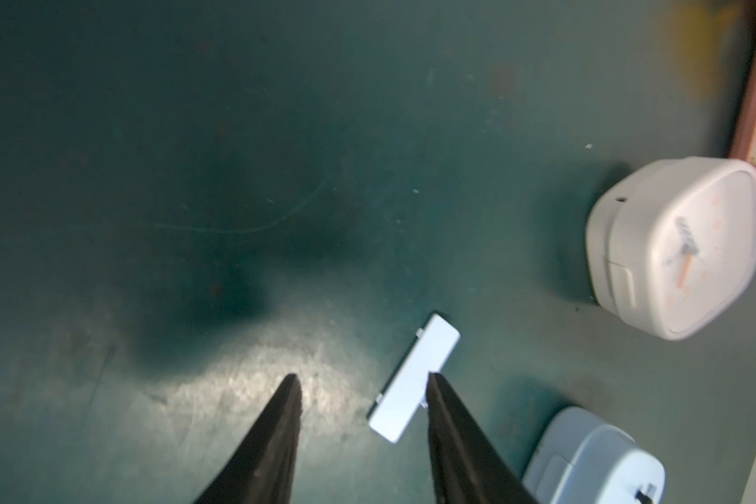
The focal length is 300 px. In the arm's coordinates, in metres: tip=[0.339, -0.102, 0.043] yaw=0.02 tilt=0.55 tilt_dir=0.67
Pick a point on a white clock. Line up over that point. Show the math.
White clock: pixel (675, 245)
Going straight down, the gripper lands at: (332, 349)
Offset right in the picture ≈ 0.173 m
Offset up in the picture ≈ 0.031 m
Picture right, in the arm's axes = (cos(yaw), sin(yaw)) = (cos(0.02), sin(0.02)) = (1.000, 0.020)
Picture up, in the arm's axes = (-sin(yaw), cos(yaw)) = (-0.020, 1.000)
Move = offset right × picture right + offset up × picture up = 0.173 × (1.000, 0.020) + 0.031 × (-0.020, 1.000) = (0.172, 0.034) m
New position = tip + move = (0.339, -0.102) + (0.172, 0.034) = (0.511, -0.068) m
Length of the move = √(0.172² + 0.034²) = 0.175 m
Lined up already (within 0.02 m)? 0.175 ≥ 0.02, so no
